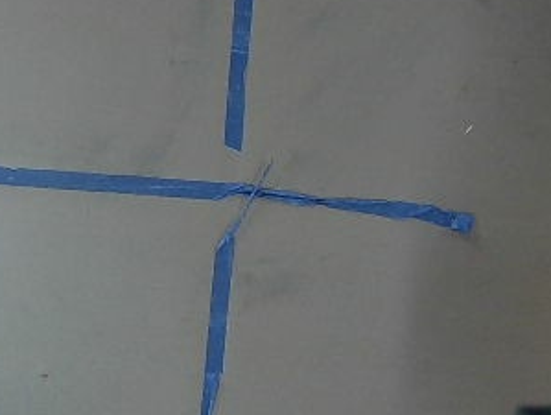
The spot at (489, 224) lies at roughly 49 cm from the camera.
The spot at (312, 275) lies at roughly 49 cm from the camera.
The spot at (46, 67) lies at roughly 45 cm from the camera.
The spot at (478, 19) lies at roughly 47 cm from the camera.
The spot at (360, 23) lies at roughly 46 cm from the camera.
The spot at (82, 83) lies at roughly 45 cm from the camera.
